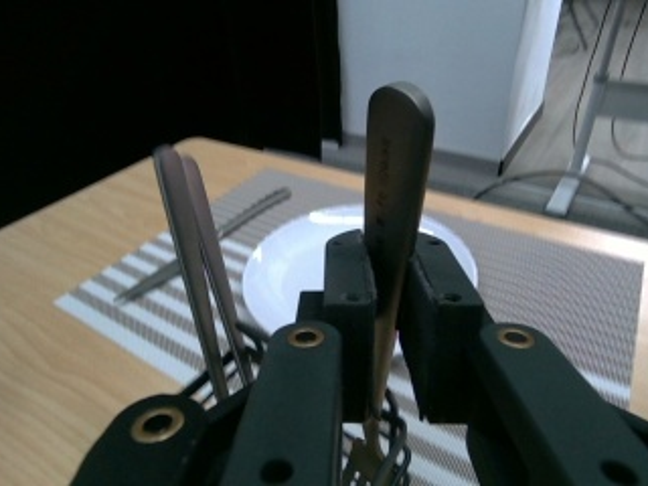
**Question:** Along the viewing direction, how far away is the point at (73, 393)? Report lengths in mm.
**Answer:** 326 millimetres from the camera.

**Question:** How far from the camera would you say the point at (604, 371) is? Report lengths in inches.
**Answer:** Approximately 11.7 inches.

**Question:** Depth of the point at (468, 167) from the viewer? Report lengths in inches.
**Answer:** Around 70.9 inches.

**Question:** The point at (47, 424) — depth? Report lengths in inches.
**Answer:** It's roughly 12.1 inches from the lens.

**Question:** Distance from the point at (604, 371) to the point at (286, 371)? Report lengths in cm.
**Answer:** Straight line: 31.8 centimetres.

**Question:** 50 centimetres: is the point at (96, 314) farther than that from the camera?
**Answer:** No

